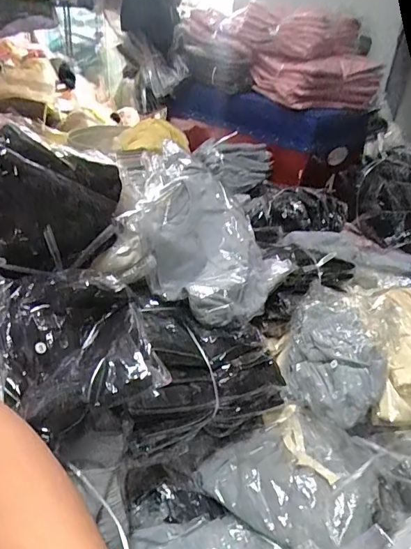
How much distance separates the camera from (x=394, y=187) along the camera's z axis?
1123 mm

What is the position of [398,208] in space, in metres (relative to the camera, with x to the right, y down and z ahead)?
(0.491, -0.165, 1.145)

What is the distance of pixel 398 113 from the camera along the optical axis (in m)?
1.566

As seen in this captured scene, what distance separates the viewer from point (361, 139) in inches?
49.49

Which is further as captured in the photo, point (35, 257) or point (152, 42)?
point (152, 42)

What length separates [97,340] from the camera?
0.503 meters

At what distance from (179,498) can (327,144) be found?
96.2 centimetres

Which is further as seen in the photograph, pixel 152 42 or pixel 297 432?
pixel 152 42

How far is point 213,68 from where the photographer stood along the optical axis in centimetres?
127.2

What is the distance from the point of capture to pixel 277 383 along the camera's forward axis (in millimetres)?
589

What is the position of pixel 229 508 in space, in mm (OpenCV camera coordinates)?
(31, 297, 542)

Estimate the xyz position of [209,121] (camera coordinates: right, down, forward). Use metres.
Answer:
(0.011, -0.490, 1.442)

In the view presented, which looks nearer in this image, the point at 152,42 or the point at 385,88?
the point at 152,42

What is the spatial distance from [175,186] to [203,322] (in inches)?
8.88

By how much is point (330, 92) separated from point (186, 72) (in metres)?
0.450

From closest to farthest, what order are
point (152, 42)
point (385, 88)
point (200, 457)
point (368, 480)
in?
point (368, 480)
point (200, 457)
point (152, 42)
point (385, 88)

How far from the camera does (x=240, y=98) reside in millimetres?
1234

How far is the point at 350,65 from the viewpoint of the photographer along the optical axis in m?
1.118

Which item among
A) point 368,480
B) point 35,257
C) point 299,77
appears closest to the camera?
point 368,480

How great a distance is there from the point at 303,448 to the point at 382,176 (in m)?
0.787

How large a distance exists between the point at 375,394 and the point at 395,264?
0.444 metres

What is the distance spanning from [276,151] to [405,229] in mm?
393

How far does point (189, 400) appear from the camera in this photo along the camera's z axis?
524 mm
